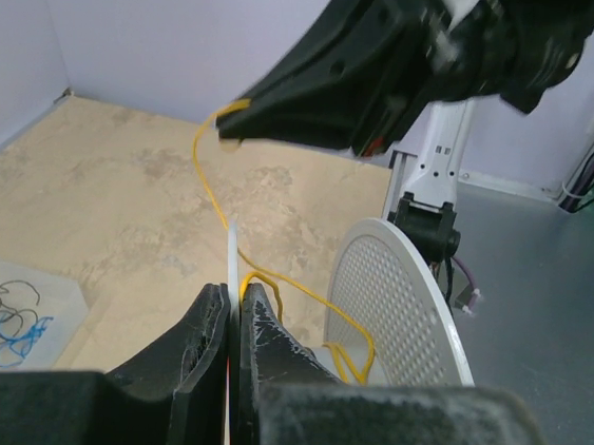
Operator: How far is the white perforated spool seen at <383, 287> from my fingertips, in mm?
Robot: approx. 62 mm
